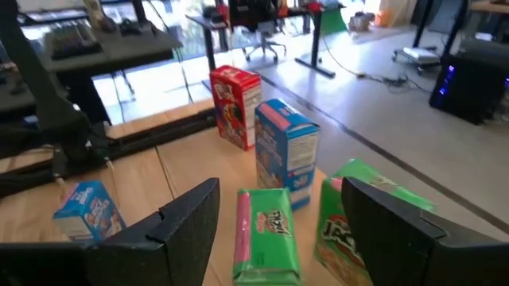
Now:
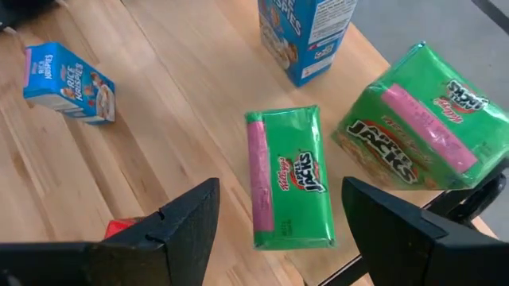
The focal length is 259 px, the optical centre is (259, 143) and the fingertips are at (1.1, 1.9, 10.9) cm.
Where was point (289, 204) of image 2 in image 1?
[263, 241]
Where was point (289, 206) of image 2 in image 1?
[263, 243]
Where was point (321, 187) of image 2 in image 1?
[288, 232]
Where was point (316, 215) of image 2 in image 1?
[284, 251]
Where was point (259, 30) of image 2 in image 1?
[256, 175]
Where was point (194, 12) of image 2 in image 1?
[211, 167]
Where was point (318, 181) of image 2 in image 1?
[286, 229]
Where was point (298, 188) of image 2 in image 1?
[271, 232]
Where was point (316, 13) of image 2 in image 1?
[289, 146]
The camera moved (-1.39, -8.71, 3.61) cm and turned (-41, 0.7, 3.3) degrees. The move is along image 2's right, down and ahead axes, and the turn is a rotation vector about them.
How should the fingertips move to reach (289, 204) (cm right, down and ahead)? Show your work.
In image 1: (263, 241)
Lens distortion: small
With the camera's turn undone = (263, 241) rotated by (41, -0.7, -3.3) degrees = (260, 47)
Parallax in y = 47 - 204 = -157 px
Pixels from centre = 47 - 143 = -96 px
Depth = (focal length * move down - pixels from centre * move ahead) / parallax = (259 * (-8.71) - (-96) * 3.61) / (-157) = (-2255.89 - (-346.56)) / (-157) = -1909.33 / (-157) = 12.2 cm
Right of the camera = (x - centre x) * depth / focal length = (289 - 259) * 12.2 / 259 = 1.4 cm
Down from the camera = (y - centre y) * depth / focal length = (204 - 143) * 12.2 / 259 = 2.9 cm
Offset = (right, down, depth) - fingertips = (1.4, 2.9, 12.2) - (1.1, 1.9, 10.9) = (0.3, 1.0, 1.3) cm
Between the fingers? maybe
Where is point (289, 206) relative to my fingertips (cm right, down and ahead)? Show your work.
In image 1: (263, 243)
Lens distortion: small
With the camera's turn undone = (263, 243) rotated by (41, -0.7, -3.3) degrees = (260, 49)
Parallax in y = 49 - 206 = -157 px
Pixels from centre = 49 - 143 = -94 px
Depth = (focal length * move down - pixels from centre * move ahead) / parallax = (259 * (-8.71) - (-94) * 3.61) / (-157) = (-2255.89 - (-339.34)) / (-157) = -1916.55 / (-157) = 12.2 cm
Right of the camera = (x - centre x) * depth / focal length = (289 - 259) * 12.2 / 259 = 1.4 cm
Down from the camera = (y - centre y) * depth / focal length = (206 - 143) * 12.2 / 259 = 3.0 cm
Offset = (right, down, depth) - fingertips = (1.4, 3.0, 12.2) - (1.1, 1.9, 10.9) = (0.3, 1.1, 1.3) cm
Between the fingers? maybe
